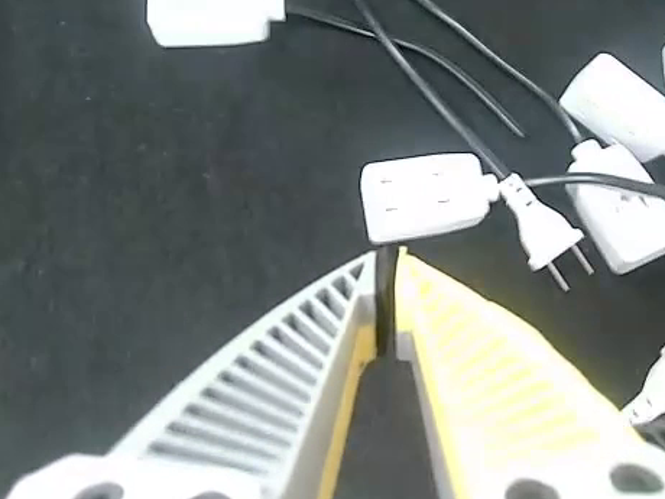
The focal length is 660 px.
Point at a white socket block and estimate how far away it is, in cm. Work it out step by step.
Position in the image: (609, 99)
Edges: (608, 141), (653, 86)
Size in pixels = sqrt((653 - 608)^2 + (141 - 86)^2) = 71 px
Physical size ≈ 3.0 cm
Distance from the camera = focal length * physical size / size in pixels = 660 * 3.0 / 71 = 27.9 cm
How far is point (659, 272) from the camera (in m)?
0.286
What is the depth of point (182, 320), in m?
0.261
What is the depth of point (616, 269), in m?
0.277
